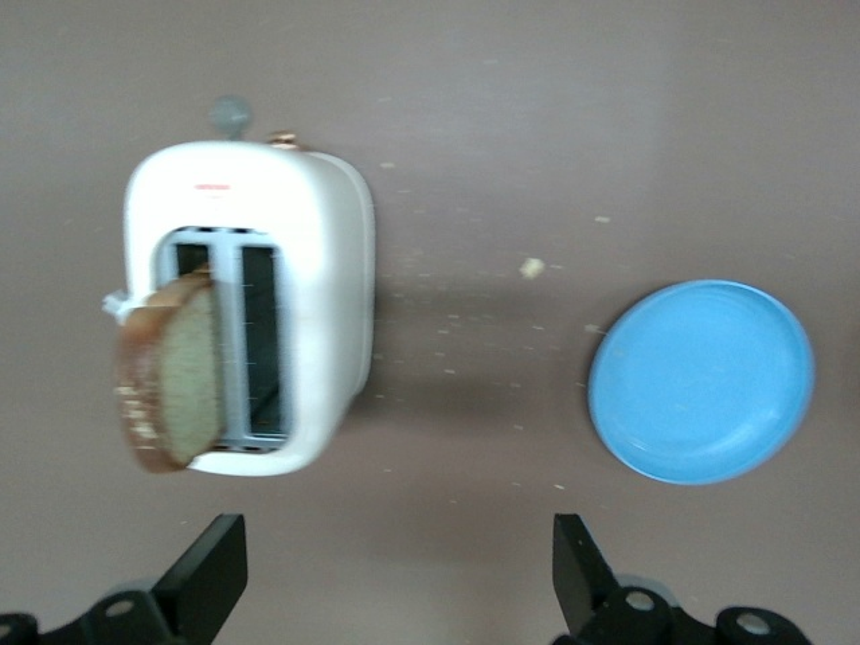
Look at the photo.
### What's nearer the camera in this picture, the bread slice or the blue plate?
The bread slice

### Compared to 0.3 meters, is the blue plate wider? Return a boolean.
False

